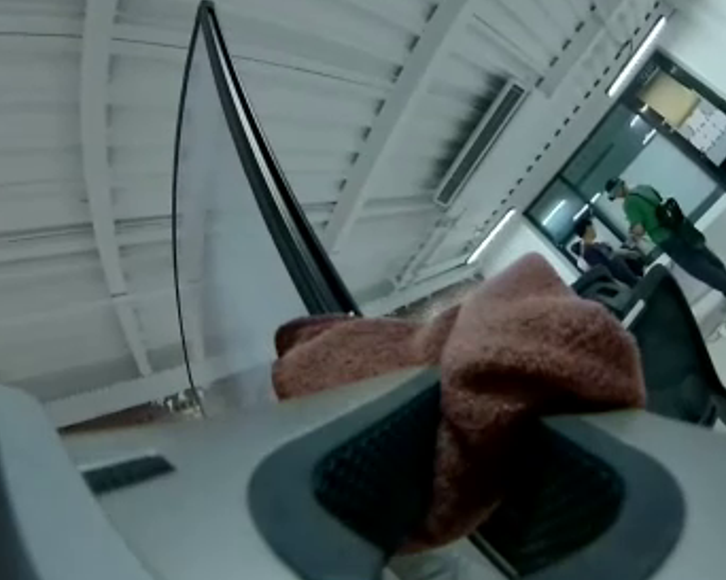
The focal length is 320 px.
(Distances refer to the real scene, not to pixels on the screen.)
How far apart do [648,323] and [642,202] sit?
215.4 cm

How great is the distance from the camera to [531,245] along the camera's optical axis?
185.75 inches

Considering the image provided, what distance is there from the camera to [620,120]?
3.101 m

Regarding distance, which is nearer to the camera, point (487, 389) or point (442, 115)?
point (487, 389)

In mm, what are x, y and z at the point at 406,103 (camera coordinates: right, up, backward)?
(225, 1192, -1846)

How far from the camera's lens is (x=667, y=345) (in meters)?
0.576

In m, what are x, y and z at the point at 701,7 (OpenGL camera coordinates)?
(3.791, 3.242, -1.399)

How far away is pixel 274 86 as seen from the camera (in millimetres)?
1563

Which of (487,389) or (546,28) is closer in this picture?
(487,389)

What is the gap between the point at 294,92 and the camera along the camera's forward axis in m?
1.651

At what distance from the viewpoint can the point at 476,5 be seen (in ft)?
4.337

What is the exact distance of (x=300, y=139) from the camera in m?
1.968

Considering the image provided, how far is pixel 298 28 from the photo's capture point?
1324mm

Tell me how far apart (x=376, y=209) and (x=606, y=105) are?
3.607 meters

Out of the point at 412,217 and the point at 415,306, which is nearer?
the point at 412,217

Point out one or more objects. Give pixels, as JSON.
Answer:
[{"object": "reddish-brown cloth", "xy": [497, 355]}]

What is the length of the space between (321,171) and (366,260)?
165.4 cm

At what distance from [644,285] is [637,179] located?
440.7 cm
